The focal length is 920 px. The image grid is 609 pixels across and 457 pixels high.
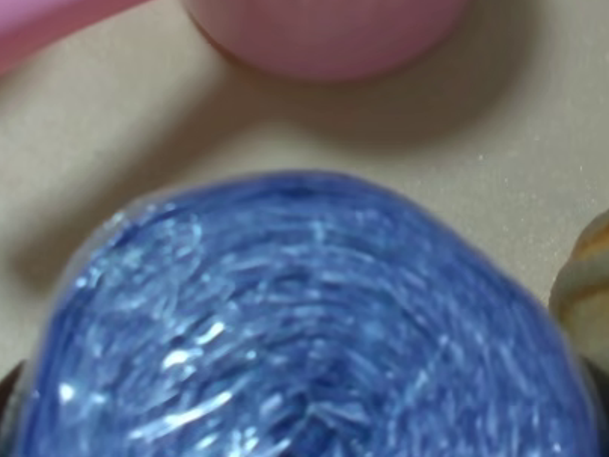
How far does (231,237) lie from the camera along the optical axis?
96 millimetres

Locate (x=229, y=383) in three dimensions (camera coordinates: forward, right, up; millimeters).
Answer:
(88, -7, -15)

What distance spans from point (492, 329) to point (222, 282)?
0.092 ft

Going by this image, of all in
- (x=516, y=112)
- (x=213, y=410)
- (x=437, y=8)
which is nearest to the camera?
(x=213, y=410)

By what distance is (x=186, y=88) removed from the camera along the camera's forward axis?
0.756 ft

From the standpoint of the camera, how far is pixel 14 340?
0.675 ft

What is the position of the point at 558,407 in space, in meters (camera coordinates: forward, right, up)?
(0.093, 0.025, -0.018)

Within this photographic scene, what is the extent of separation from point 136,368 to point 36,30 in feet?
0.329

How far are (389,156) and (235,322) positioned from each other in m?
0.141

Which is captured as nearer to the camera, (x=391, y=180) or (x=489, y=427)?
(x=489, y=427)

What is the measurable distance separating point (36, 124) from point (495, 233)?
11.5 cm

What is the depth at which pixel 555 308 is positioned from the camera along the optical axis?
0.650 feet

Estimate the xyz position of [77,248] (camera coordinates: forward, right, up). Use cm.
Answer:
(21.4, -5.3, -0.5)

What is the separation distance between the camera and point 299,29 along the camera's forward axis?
20.2 centimetres

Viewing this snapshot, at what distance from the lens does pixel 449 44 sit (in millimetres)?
238

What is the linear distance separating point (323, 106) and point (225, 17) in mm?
36

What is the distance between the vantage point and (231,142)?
8.90 inches

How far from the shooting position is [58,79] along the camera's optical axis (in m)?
0.229

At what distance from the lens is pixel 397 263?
0.097 m

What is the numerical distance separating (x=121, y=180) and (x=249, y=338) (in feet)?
0.452

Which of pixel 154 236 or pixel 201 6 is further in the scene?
pixel 201 6

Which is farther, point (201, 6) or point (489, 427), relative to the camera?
point (201, 6)

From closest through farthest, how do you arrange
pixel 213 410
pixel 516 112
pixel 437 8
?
1. pixel 213 410
2. pixel 437 8
3. pixel 516 112
